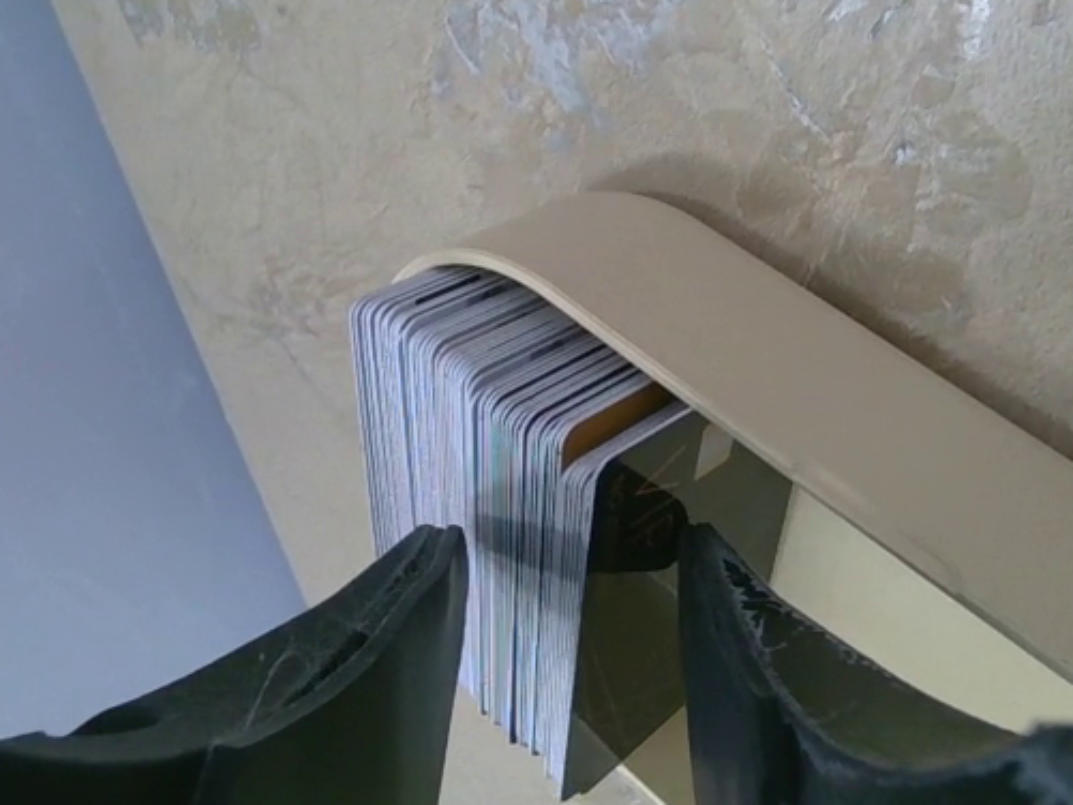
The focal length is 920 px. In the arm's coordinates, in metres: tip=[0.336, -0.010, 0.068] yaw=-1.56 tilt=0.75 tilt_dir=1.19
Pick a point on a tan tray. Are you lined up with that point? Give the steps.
Tan tray: pixel (992, 572)
Going straight down, the gripper lands at: (569, 543)
Error right in the image ≈ 0.059 m
Error up in the image ≈ 0.021 m (measured parallel to the ground, though from here the point appears below the landing spot)
Image right, in the arm's axes = (cos(yaw), sin(yaw)) = (cos(-1.56), sin(-1.56)) = (0.011, -1.000)
Image up, in the arm's axes = (-sin(yaw), cos(yaw)) = (1.000, 0.011)
Move = error right × image right + error up × image up = 0.059 × (0.011, -1.000) + 0.021 × (1.000, 0.011) = (0.022, -0.059) m
Target = tip + move = (0.336, -0.010) + (0.022, -0.059) = (0.358, -0.069) m
Length of the move = √(0.022² + (-0.059)²) = 0.063 m
Lined up (within 0.02 m)? 0.063 ≥ 0.02, so no
